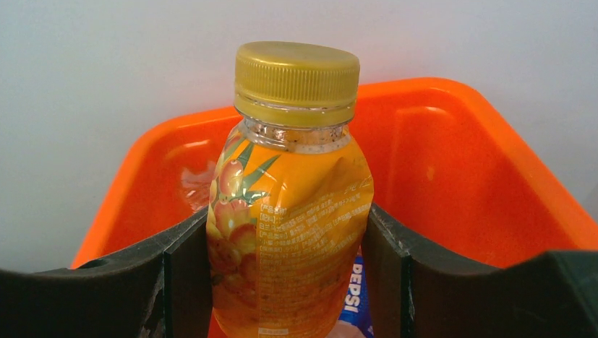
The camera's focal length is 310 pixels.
Q1. Identify the one closer to the camera: the yellow-capped bottle at x=291, y=214 or the spot at x=554, y=191.
(A) the yellow-capped bottle at x=291, y=214
(B) the spot at x=554, y=191
A1. A

Q2. What depth does the camera see the spot at x=276, y=310 at?
(A) 77 mm
(B) 110 mm
A2. B

Q3. What's farther from the viewpoint: the spot at x=318, y=47 or the spot at x=418, y=243?
(A) the spot at x=318, y=47
(B) the spot at x=418, y=243
A3. A

Q4. What distance separates the spot at x=132, y=304 from the camera?
(A) 233 mm
(B) 65 mm
(C) 100 mm
(D) 153 mm
A4. B

Q5. Kindly provide the distance between the spot at x=318, y=47 and the yellow-capped bottle at x=291, y=214.
(A) 133 mm
(B) 61 mm
(C) 28 mm
A5. B

Q6. What's the range from the camera to the spot at x=308, y=18?
(A) 261 mm
(B) 155 mm
A6. A

Q7. Find the real distance, not the image one, between the spot at x=418, y=243 and the spot at x=276, y=310.
(A) 55 mm
(B) 109 mm
A7. A

